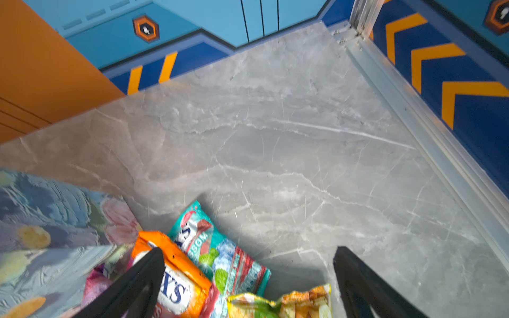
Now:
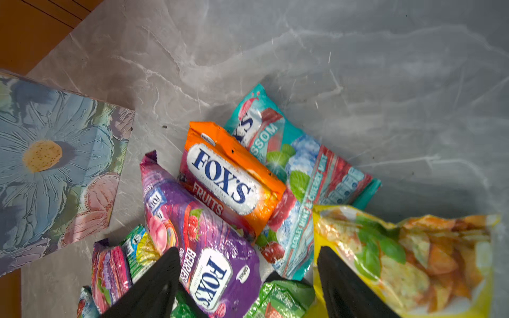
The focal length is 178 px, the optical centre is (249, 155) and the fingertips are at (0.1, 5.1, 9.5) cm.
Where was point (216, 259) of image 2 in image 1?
out of view
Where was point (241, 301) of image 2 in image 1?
out of view
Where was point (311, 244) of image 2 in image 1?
out of view
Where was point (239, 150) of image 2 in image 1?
[178, 255]
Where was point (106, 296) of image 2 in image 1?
out of view
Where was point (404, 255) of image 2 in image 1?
out of view
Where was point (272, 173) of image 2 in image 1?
[202, 273]
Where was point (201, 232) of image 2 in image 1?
out of view
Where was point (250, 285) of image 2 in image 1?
out of view
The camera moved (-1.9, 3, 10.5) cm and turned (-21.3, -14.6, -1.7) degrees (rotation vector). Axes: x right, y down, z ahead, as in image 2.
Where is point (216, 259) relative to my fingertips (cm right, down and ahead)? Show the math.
Same point in image 1: out of view, so can't triangulate
Depth ≈ 16.2 cm
Right of the camera ≈ -2.9 cm
Down from the camera ≈ 8.9 cm
From the fingertips = (right, down, depth) - fingertips = (-2.9, 8.9, 16.2) - (0.1, 5.1, 9.5) = (-3.0, 3.8, 6.7) cm
Between the fingers? no
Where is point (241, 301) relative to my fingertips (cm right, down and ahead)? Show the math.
Same point in image 1: out of view, so can't triangulate
Depth ≈ 17.2 cm
Right of the camera ≈ -0.8 cm
Down from the camera ≈ 13.2 cm
From the fingertips = (right, down, depth) - fingertips = (-0.8, 13.2, 17.2) - (0.1, 5.1, 9.5) = (-0.9, 8.1, 7.7) cm
Between the fingers? no
